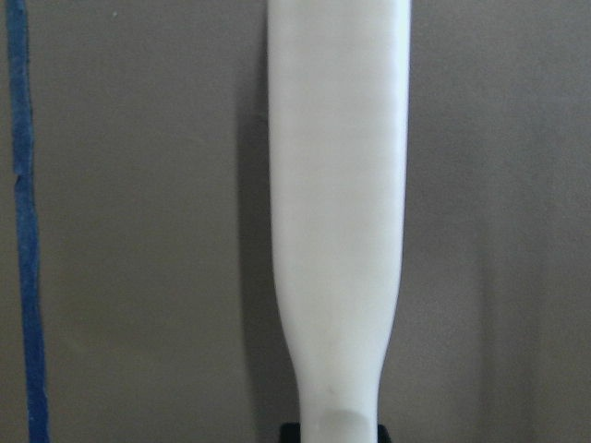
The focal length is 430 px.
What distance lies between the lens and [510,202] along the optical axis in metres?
0.19

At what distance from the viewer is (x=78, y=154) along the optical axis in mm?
194

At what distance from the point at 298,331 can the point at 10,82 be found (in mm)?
180

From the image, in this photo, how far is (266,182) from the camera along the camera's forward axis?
0.19 m

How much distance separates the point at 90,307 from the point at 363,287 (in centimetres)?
15.1

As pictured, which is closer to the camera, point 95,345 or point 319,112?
point 319,112

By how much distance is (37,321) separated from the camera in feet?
0.66

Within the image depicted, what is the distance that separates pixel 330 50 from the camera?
0.10 metres

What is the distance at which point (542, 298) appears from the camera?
7.65 inches

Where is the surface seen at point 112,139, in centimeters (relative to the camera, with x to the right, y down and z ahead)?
(-8.3, -3.6, 19.3)

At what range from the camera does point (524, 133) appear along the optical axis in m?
0.19

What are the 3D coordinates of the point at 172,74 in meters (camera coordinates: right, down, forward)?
(-0.055, -0.065, 0.190)

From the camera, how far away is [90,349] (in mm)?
201

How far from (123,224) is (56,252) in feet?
0.11

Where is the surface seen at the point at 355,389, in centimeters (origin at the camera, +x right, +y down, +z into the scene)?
(1.4, 4.1, 10.2)

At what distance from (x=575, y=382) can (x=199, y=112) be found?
213 mm

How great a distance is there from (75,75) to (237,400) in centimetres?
16.6

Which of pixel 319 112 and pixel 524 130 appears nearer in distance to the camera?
pixel 319 112

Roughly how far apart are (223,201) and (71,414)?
126 mm

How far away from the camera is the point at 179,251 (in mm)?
196
